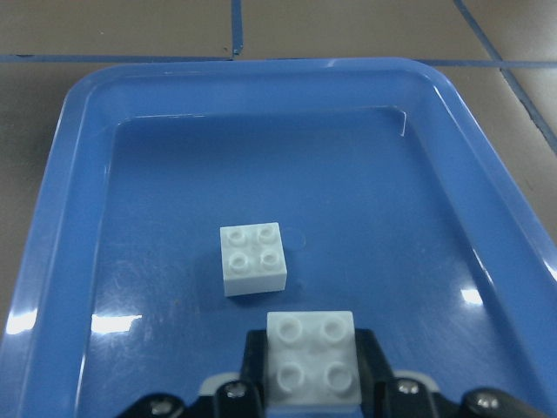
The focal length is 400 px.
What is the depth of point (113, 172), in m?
0.26
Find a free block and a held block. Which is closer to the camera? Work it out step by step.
Free block: pixel (253, 258), depth ≈ 20.6 cm
Held block: pixel (312, 357), depth ≈ 14.3 cm
Compare the depths: 14.3 < 20.6
Answer: held block
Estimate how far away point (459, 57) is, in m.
0.37
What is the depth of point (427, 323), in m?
0.21
